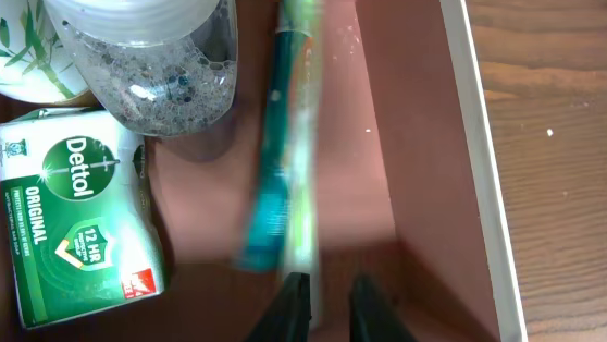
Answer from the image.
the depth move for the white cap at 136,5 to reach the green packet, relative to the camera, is farther
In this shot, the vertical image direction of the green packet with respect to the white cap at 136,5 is down.
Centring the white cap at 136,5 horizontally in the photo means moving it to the right.
